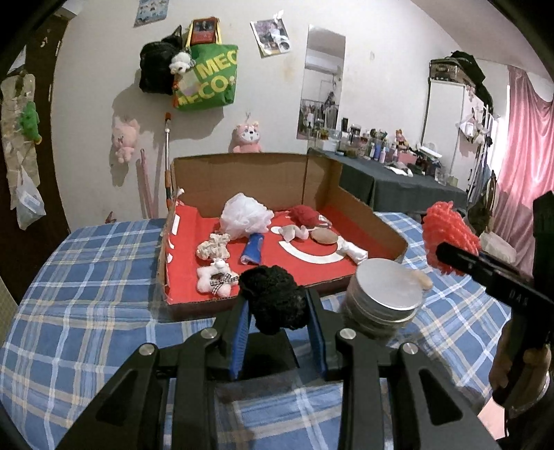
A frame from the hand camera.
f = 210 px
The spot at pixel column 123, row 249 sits 32.6 cm from the camera.
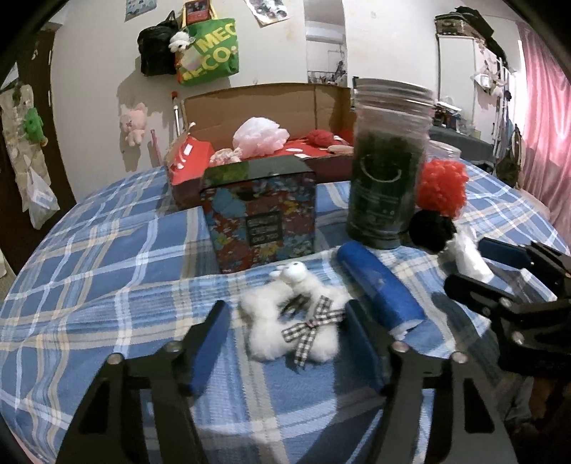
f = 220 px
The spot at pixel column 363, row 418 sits 7.2 cm from the camera.
